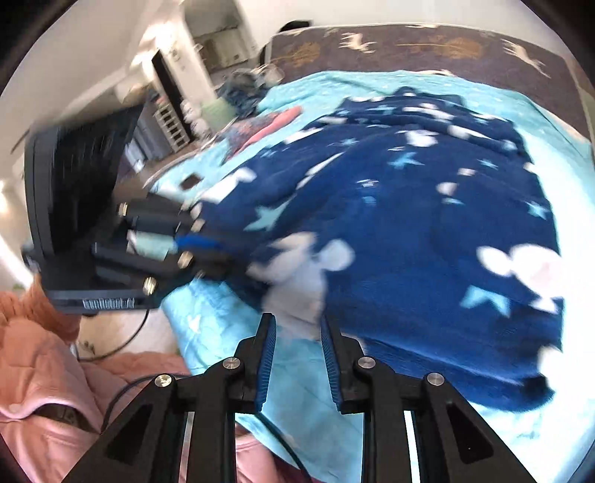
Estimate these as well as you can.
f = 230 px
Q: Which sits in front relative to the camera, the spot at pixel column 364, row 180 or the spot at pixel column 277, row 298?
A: spot at pixel column 277, row 298
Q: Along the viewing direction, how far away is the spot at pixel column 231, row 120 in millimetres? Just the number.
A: 1182
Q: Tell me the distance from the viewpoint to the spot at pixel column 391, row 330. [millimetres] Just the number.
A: 126
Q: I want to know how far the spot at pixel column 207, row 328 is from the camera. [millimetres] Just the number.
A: 189
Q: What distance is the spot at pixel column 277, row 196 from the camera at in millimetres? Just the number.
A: 227
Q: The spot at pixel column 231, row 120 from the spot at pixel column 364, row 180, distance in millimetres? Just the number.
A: 1351
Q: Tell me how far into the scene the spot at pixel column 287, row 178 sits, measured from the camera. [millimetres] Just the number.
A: 240
